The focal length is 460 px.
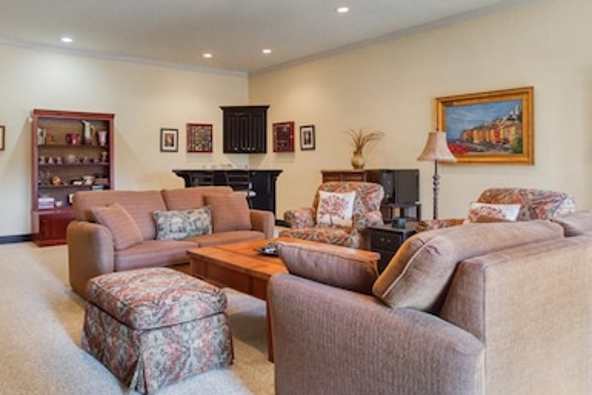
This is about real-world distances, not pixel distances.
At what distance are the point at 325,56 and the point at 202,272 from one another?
16.3 ft

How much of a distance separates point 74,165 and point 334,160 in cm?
404

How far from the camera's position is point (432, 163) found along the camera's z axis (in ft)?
20.0

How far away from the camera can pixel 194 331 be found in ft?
8.17

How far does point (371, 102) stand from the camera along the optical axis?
6.68 meters

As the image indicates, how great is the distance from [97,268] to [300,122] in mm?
4935

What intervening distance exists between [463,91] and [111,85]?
522 cm

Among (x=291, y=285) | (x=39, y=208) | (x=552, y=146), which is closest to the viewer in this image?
(x=291, y=285)

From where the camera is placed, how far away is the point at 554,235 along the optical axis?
198cm

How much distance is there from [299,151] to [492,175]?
3.29 meters

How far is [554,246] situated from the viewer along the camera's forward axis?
1802mm

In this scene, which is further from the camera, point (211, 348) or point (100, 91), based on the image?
point (100, 91)

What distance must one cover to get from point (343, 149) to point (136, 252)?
4.13 meters

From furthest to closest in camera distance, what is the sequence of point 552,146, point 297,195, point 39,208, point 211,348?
point 297,195
point 39,208
point 552,146
point 211,348

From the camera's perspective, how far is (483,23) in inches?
214

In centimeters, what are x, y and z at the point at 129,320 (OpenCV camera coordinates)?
(-86, 63, 233)

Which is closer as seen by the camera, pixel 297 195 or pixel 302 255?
pixel 302 255

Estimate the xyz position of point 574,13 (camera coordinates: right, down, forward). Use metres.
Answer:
(2.75, -1.86, 4.76)

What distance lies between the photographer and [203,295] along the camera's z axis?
8.39ft

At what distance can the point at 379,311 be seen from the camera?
5.40ft

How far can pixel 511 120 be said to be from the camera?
5.31 metres

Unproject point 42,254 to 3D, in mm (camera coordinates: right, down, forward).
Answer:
(-3223, 717, 5540)

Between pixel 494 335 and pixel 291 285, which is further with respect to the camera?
pixel 291 285
